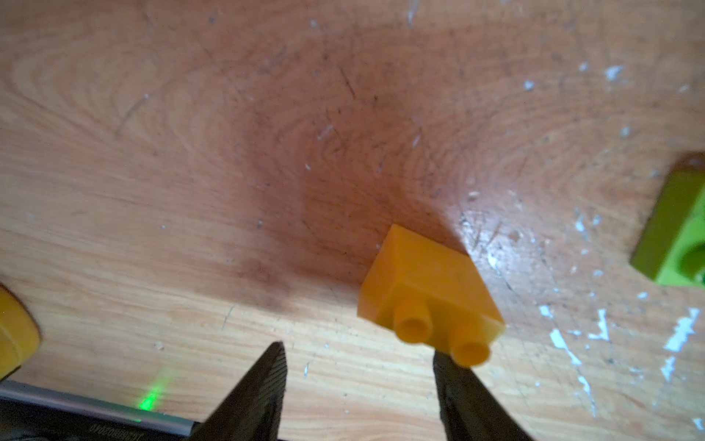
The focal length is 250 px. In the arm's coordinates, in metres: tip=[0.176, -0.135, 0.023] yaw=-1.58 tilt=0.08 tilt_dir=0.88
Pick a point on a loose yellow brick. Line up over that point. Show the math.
Loose yellow brick: at (427, 282)
Where the gripper would land: (358, 325)
Gap right in the picture: about 0.020 m
Gap up in the picture: about 0.041 m
Picture right, in the arm's axes = (cos(yaw), sin(yaw)) = (cos(-1.58), sin(-1.58)) = (-0.009, -1.000)
Picture up, in the arm's axes = (-sin(yaw), cos(yaw)) = (1.000, -0.009)
Move = gap right * picture right + gap up * picture up = 0.020 * (-0.009, -1.000) + 0.041 * (1.000, -0.009) = (0.041, -0.020) m
Target = tip + move = (0.176, -0.135) + (0.041, -0.020) = (0.217, -0.155) m
Length of the move = sqrt(0.041^2 + (-0.020)^2) = 0.046 m
Lined up to begin with (within 0.02 m)? 0.046 >= 0.02, so no
